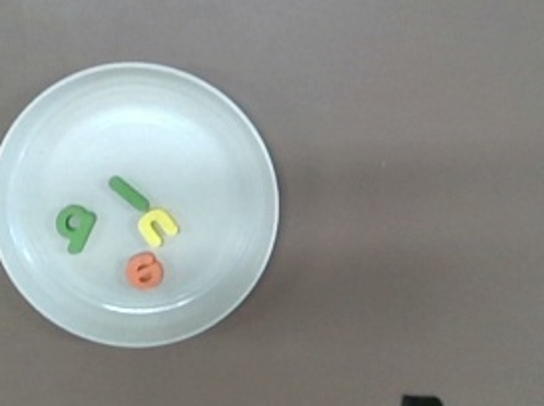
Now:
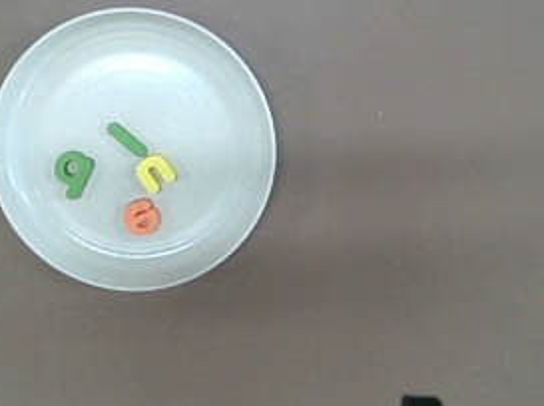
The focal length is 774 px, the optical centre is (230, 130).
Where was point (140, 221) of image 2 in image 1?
[142, 275]
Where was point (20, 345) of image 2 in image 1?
[22, 401]
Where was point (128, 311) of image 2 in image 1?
[131, 365]
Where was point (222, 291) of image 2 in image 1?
[225, 344]
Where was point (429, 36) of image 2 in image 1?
[431, 87]
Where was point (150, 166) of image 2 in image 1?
[152, 219]
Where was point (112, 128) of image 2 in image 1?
[114, 182]
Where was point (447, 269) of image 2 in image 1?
[453, 320]
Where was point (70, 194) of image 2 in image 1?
[72, 248]
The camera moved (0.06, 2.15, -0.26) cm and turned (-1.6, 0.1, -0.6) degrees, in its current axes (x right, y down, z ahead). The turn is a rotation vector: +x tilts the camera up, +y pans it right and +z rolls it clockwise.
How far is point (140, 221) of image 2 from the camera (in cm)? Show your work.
Match in image 1: (142, 275)
Lens distortion: small
With the camera's turn undone = (142, 275) rotated by (1.6, -0.1, 0.6) degrees = (140, 252)
Disparity in y = 252 − 221 = 31 px
Pixels from centre = 252 − 130 = 122 px
Depth = (focal length × move down − pixels from centre × move ahead) / disparity = (774 × 2.15 − 122 × (-0.26)) / 31 = (1664.1 − (-31.72)) / 31 = 1695.82 / 31 = 54.7 cm
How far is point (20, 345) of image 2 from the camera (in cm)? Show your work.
Match in image 1: (22, 401)
Lens distortion: small
With the camera's turn undone = (22, 401) rotated by (1.6, -0.1, 0.6) degrees = (20, 375)
Disparity in y = 375 − 345 = 30 px
Pixels from centre = 375 − 130 = 245 px
Depth = (focal length × move down − pixels from centre × move ahead) / disparity = (774 × 2.15 − 245 × (-0.26)) / 30 = (1664.1 − (-63.7)) / 30 = 1727.8 / 30 = 57.6 cm
